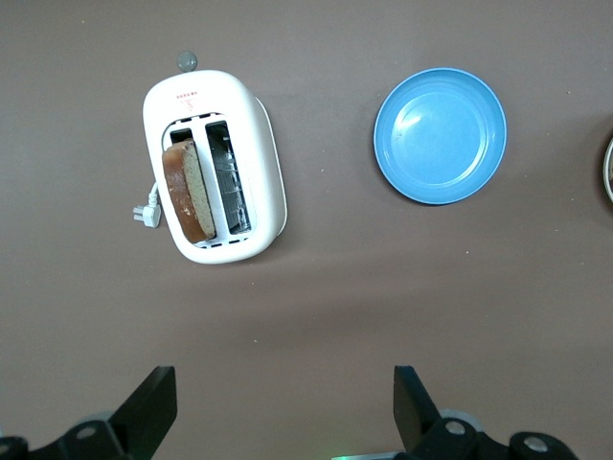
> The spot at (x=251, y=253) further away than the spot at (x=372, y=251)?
no
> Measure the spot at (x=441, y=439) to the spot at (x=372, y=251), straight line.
20.0 inches
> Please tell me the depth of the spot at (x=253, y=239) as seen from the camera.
17.2 inches
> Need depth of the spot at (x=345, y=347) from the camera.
24.7 inches
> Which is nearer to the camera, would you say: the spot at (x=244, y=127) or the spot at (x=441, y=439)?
the spot at (x=441, y=439)
